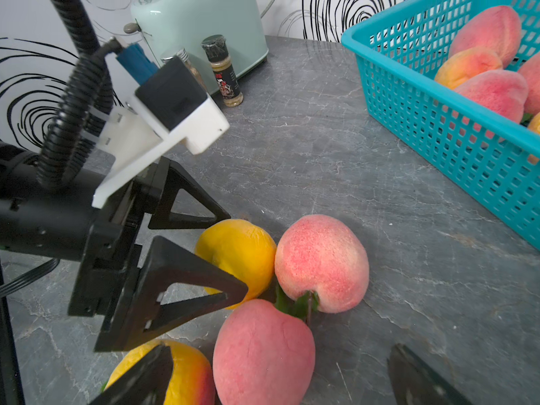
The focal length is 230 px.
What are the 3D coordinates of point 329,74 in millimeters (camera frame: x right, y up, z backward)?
(118, 236, -439)

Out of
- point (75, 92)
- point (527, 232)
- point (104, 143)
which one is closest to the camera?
point (75, 92)

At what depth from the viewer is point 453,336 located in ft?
0.577

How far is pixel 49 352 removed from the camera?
0.858 ft

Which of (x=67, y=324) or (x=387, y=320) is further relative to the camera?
(x=67, y=324)

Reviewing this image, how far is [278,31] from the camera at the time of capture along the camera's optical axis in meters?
0.641

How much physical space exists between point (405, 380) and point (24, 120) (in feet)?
2.491

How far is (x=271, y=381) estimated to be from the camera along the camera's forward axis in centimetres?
13.9

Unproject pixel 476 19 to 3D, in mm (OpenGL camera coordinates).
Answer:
(276, 228, -287)

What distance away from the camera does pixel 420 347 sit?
0.584 feet

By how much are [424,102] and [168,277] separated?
0.261 m

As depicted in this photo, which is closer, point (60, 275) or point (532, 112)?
point (532, 112)

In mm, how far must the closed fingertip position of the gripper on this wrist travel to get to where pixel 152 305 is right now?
78

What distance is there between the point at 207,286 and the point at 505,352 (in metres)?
0.226

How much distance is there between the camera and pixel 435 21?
0.311m

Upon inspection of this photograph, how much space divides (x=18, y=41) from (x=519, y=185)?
0.802 m

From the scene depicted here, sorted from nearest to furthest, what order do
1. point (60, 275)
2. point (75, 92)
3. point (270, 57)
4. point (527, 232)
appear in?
point (75, 92) → point (527, 232) → point (60, 275) → point (270, 57)

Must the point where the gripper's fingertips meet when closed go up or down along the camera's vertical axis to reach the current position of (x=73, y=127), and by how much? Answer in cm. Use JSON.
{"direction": "up", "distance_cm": 8.0}

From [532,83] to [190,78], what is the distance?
0.351 meters

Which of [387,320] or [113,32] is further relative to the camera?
[113,32]

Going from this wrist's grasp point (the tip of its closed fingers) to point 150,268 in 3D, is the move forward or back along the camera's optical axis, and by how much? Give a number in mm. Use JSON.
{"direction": "forward", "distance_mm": 20}

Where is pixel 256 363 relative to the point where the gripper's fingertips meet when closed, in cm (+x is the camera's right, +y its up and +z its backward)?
(-1.3, -4.4, -4.7)

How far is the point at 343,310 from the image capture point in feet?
0.577

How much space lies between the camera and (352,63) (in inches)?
17.28

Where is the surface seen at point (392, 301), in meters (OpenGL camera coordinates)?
(0.112, -0.084, -0.201)

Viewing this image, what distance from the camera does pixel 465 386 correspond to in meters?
0.159

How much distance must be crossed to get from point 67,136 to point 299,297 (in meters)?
0.172
